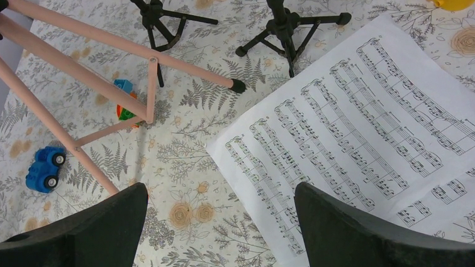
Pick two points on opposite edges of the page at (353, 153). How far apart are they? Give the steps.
Physical size ≈ 29.8 cm
Opposite edges: (253, 220), (459, 83)
Apparent size = √((459 − 253)² + (220 − 83)²) = 247 px
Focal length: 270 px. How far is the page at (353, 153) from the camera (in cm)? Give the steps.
Depth = focal length × physical size ÷ apparent size = 270 × 29.8 ÷ 247 = 32.6 cm
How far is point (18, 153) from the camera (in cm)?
64.6
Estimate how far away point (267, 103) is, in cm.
36.1
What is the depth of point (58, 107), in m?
0.630
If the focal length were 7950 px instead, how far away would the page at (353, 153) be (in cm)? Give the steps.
Depth = focal length × physical size ÷ apparent size = 7950 × 29.8 ÷ 247 = 959.1 cm
